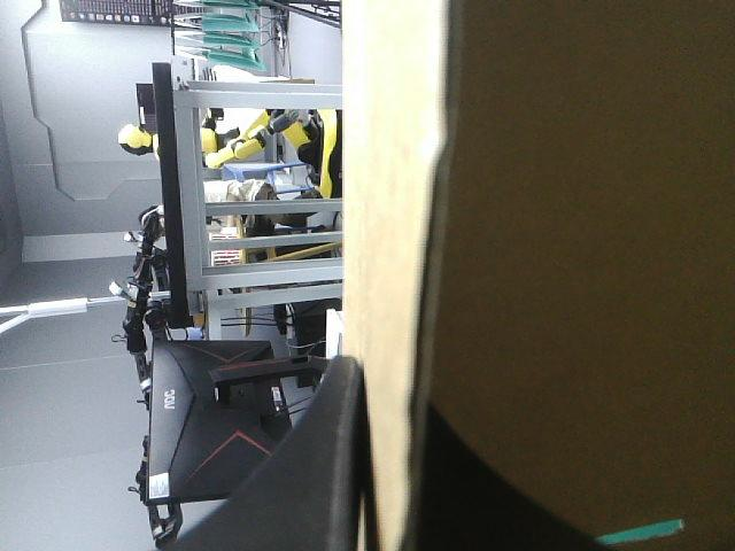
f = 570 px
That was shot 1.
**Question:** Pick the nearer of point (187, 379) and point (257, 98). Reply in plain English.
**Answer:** Measured from the camera, the closer of point (187, 379) and point (257, 98) is point (257, 98).

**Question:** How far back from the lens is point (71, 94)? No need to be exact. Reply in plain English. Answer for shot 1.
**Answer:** Relative to the camera, point (71, 94) sits at a depth of 4.2 m.

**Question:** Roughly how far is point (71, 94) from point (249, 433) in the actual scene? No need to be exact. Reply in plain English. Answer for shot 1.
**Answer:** distance from point (71, 94) to point (249, 433) is roughly 3.2 m

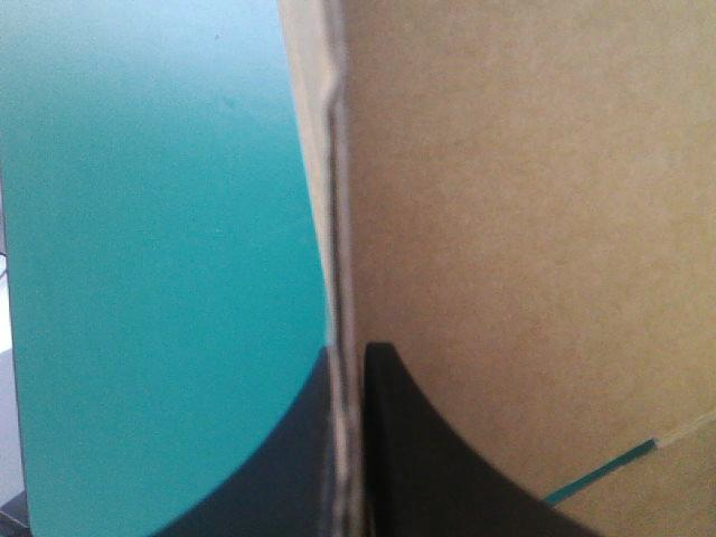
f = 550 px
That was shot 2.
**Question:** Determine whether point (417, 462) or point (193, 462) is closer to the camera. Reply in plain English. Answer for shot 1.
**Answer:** From the camera's viewpoint, the closer of point (417, 462) and point (193, 462) is point (417, 462).

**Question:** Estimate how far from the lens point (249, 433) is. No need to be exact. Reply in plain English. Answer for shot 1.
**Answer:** The camera is separated from point (249, 433) by 2.1 m.

